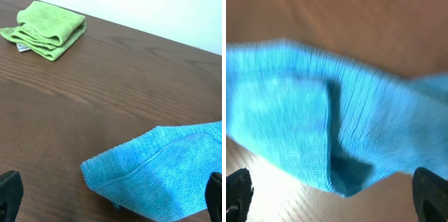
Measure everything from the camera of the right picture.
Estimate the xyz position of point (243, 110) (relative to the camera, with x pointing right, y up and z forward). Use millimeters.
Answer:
(-100, 1, 210)

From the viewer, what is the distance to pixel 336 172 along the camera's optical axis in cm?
19.2

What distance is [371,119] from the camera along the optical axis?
18.5 cm

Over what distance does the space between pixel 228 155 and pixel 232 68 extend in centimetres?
10.4

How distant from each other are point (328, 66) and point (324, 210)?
149 millimetres

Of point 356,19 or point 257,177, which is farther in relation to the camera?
point 257,177

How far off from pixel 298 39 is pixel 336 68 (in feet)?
0.191

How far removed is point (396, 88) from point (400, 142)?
48 mm

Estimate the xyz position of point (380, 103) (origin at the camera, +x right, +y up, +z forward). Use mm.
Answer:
(40, 7, 185)

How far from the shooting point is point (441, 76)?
182 mm

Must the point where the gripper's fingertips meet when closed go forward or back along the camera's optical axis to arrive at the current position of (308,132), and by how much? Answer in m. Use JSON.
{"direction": "forward", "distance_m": 0.091}

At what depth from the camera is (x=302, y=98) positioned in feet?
0.625

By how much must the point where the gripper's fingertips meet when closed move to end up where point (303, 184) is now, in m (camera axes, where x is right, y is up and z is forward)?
(-0.032, -0.045, 0.121)

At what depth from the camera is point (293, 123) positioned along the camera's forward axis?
0.191m

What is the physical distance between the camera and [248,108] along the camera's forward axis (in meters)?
0.208

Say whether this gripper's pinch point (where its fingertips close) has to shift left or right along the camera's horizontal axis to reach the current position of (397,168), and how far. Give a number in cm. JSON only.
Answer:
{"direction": "right", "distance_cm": 5.8}

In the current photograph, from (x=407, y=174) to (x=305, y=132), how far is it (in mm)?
104

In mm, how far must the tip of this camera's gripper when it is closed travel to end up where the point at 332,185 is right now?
91

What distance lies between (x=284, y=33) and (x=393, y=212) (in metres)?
0.217

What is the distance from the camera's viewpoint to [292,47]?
0.210m

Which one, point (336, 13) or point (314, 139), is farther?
point (336, 13)

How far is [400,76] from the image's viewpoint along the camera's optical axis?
7.57 inches

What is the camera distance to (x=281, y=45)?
21.5cm

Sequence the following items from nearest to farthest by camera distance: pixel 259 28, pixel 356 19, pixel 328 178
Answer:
pixel 328 178 < pixel 356 19 < pixel 259 28

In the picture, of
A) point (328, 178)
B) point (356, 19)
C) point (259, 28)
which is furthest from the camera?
point (259, 28)

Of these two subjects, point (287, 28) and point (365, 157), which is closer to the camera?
point (365, 157)

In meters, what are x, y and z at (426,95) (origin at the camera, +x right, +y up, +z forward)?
(0.078, 0.013, 0.177)
